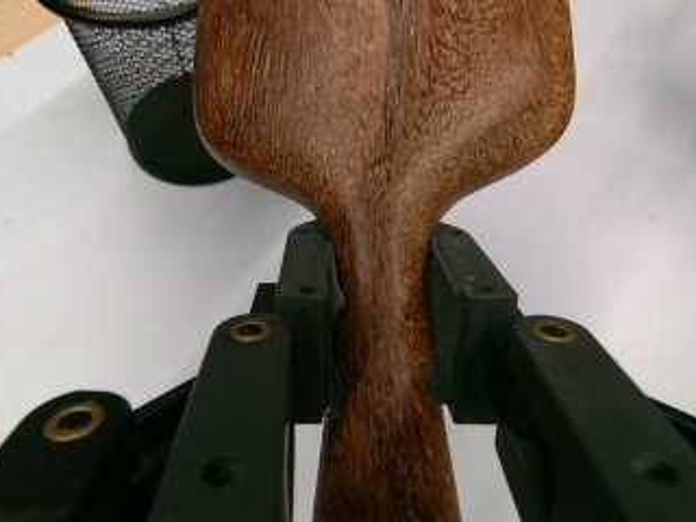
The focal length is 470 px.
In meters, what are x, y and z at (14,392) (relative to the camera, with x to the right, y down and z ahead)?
(-0.141, 0.056, 0.197)

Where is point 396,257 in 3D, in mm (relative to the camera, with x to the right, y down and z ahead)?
(8, -1, 79)

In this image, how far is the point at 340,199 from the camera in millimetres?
84

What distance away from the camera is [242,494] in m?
0.05

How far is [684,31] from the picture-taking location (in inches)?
12.80

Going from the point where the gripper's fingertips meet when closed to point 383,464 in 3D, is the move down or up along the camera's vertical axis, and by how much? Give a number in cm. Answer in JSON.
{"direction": "down", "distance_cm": 3.0}

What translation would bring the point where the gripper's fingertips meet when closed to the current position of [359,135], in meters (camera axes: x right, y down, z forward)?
(-0.007, -0.025, -0.026)

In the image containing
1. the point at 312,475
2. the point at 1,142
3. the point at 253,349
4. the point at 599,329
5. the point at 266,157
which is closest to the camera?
the point at 253,349

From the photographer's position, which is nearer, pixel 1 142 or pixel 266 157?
pixel 266 157

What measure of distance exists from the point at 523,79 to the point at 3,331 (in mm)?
233

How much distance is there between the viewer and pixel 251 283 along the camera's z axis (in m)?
0.23

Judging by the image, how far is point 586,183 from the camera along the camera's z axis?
10.21 inches

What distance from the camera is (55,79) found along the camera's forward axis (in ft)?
0.94

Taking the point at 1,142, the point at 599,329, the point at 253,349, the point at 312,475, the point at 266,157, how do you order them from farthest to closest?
the point at 1,142
the point at 599,329
the point at 312,475
the point at 266,157
the point at 253,349

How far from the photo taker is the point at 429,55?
8.7cm

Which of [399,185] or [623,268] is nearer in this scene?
[399,185]

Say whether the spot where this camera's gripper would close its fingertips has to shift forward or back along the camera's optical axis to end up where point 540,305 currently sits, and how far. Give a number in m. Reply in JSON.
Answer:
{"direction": "forward", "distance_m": 0.112}

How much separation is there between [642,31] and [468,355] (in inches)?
14.07

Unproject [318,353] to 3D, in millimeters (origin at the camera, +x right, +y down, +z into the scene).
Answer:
(-5, 14, 72)

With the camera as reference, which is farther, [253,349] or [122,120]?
[122,120]

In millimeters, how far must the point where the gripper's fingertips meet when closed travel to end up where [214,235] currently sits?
147

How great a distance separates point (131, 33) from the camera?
0.17m

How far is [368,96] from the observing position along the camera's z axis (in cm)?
8.6

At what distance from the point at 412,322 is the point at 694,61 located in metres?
0.35

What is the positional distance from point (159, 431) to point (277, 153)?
0.05 metres

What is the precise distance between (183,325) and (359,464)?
158 millimetres

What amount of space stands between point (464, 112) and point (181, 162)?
0.19 metres
